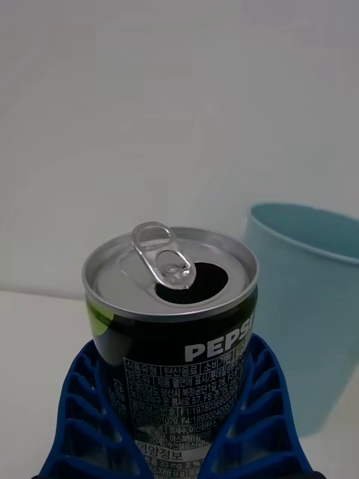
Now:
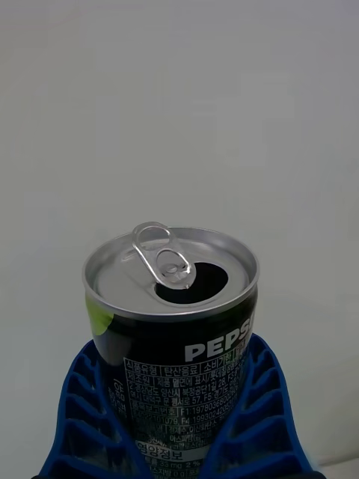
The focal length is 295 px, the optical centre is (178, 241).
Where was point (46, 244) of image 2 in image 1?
[257, 99]
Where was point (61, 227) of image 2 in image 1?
[269, 90]
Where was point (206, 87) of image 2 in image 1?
out of view
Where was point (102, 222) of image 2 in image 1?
[293, 92]
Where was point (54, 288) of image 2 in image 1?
[251, 129]
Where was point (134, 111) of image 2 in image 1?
[338, 21]
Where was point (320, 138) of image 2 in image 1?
out of view
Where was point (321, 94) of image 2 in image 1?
out of view
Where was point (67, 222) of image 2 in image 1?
[274, 87]
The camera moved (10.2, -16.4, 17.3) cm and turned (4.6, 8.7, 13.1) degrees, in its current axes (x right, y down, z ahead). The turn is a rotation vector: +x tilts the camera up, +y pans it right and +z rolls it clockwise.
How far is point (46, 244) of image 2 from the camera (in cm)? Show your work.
In image 1: (257, 99)
Lens distortion: small
Without the rotation = (257, 99) rotated by (-4.6, -8.7, -13.1) degrees = (180, 121)
Shift in x = 180 − 46 = 134 px
Pixels from centre = 180 − 178 = 2 px
Depth = (focal length × move right − pixels from centre × move ahead) / shift = (295 × 10.2 − 2 × 17.3) / 134 = (3009 − 34.6) / 134 = 2974.4 / 134 = 22.2 cm
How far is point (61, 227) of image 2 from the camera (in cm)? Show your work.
In image 1: (269, 90)
Lens distortion: small
Without the rotation = (269, 90) rotated by (-4.6, -8.7, -13.1) degrees = (188, 111)
Shift in x = 188 − 61 = 127 px
Pixels from centre = 188 − 178 = 10 px
Depth = (focal length × move right − pixels from centre × move ahead) / shift = (295 × 10.2 − 10 × 17.3) / 127 = (3009 − 173) / 127 = 2836 / 127 = 22.3 cm
